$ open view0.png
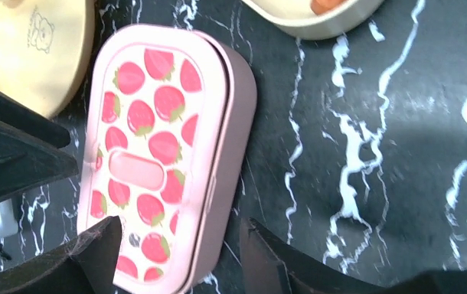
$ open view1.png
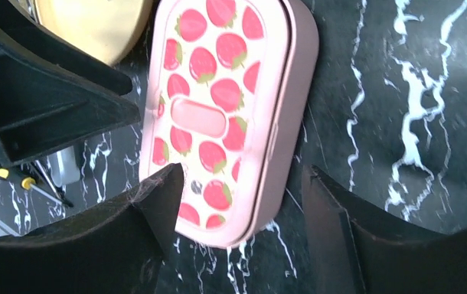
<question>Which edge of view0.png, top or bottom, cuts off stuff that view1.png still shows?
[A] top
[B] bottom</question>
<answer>B</answer>
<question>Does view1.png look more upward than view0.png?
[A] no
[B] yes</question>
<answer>A</answer>
